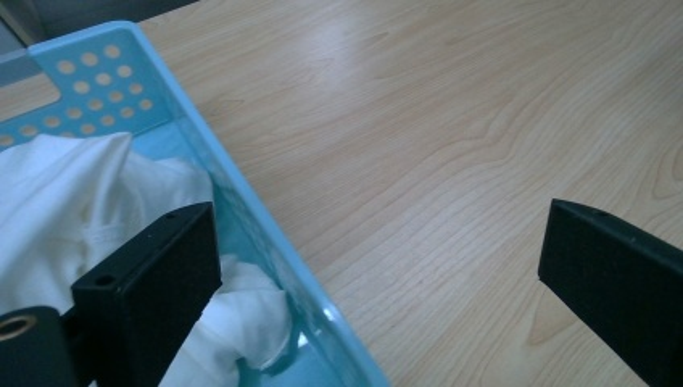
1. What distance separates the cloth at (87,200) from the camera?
About 135 mm from the camera.
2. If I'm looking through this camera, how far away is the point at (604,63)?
It's about 335 mm away.
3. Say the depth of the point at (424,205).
Around 250 mm.
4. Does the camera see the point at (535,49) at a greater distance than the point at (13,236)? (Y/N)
Y
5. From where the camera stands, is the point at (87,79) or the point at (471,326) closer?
Should be the point at (471,326).
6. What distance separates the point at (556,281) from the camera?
Maybe 86 mm.
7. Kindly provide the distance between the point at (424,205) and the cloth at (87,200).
Somewhere around 195 mm.
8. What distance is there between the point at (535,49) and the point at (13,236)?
Estimated: 415 mm.
